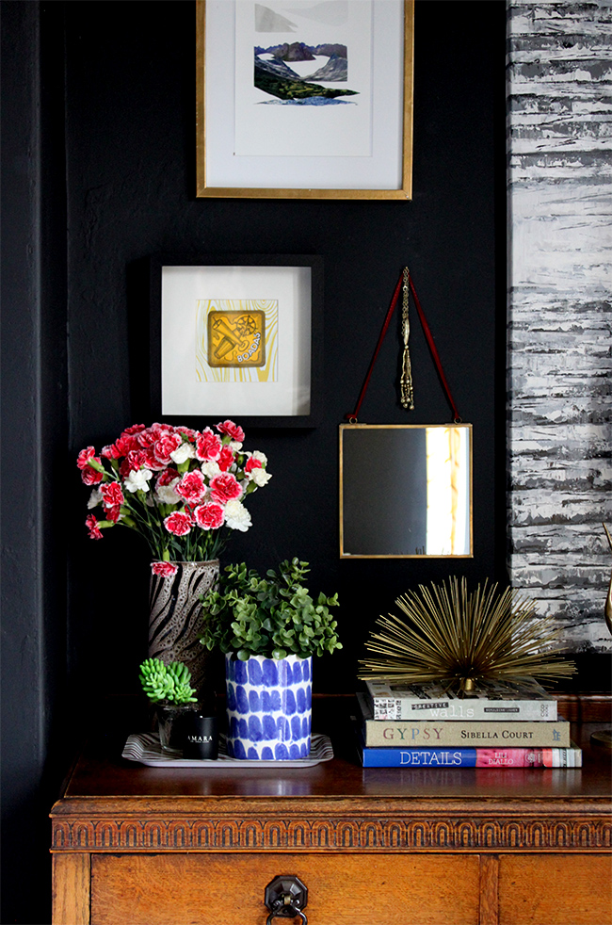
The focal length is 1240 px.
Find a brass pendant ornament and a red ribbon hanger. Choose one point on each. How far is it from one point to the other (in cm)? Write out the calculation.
Brass pendant ornament: at (407, 353), depth ≈ 156.5 cm
Red ribbon hanger: at (428, 340), depth ≈ 157.5 cm
Offset in the image plane ≈ 3.3 cm
Depth offset = 157.5 - 156.5 = 1.0 cm
Straight-line distance = sqrt(offset in the image plane^2 + depth offset^2) = sqrt(3.3^2 + 1.0^2) = 3.4 cm
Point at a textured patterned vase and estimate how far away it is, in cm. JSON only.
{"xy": [181, 616], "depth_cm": 142.1}
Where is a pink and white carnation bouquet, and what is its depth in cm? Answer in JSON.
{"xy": [174, 489], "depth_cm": 140.2}
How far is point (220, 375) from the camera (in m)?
1.55
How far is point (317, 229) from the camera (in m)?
1.57
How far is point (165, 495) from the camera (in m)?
1.41
